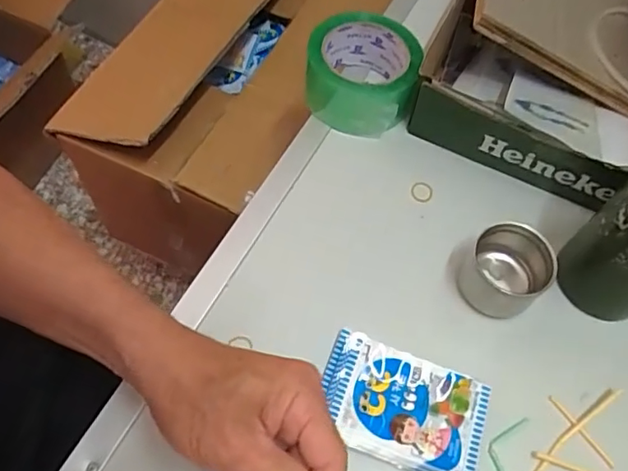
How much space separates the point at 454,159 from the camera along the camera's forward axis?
20.62 inches

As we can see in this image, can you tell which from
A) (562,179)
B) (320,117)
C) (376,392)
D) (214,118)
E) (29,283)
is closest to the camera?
(29,283)

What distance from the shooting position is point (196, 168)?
640mm

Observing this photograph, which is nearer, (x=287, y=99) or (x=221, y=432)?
(x=221, y=432)

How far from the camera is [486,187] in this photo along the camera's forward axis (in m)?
0.501

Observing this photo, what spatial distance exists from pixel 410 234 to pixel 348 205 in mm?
61

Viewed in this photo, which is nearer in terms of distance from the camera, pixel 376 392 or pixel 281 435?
pixel 281 435

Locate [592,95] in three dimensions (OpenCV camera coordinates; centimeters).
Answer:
(26.8, -13.5, 53.0)

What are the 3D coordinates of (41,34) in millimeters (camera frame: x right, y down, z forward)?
(-565, -416, 1136)

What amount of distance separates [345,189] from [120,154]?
303 mm

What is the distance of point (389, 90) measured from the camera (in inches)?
19.34

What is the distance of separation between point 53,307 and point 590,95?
1.640ft

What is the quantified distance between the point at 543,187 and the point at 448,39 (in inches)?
9.14

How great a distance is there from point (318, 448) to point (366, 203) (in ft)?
0.843

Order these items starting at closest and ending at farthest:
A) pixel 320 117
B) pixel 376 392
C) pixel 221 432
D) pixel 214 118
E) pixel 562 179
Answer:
pixel 221 432 < pixel 376 392 < pixel 562 179 < pixel 320 117 < pixel 214 118

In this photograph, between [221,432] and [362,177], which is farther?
[362,177]

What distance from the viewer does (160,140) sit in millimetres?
664

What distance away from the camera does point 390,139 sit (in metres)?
0.528

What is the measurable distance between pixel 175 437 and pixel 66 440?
192 mm

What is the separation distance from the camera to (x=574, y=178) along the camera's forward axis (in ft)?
1.563

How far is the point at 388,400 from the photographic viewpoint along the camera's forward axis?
399 millimetres

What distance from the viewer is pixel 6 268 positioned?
0.322m

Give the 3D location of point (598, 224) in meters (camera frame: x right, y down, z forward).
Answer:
(0.210, -0.008, 0.409)
